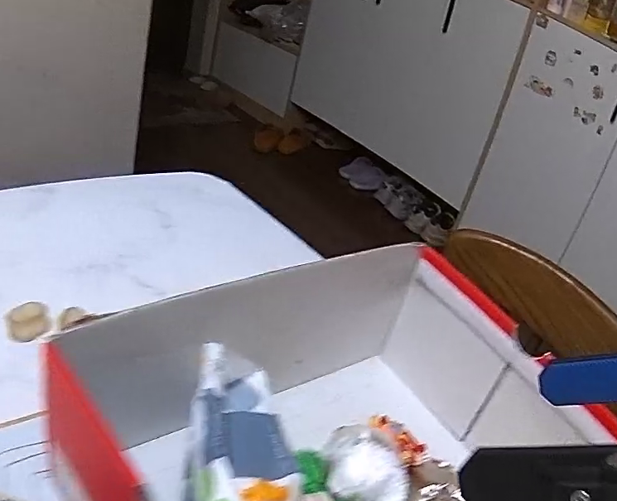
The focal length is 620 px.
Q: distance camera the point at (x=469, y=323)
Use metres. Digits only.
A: 0.420
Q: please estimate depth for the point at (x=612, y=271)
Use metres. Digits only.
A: 1.784
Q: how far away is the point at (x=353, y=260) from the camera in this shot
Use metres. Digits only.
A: 0.404
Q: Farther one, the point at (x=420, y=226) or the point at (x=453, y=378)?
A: point at (x=420, y=226)
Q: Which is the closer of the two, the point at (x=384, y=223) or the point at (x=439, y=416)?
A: point at (x=439, y=416)
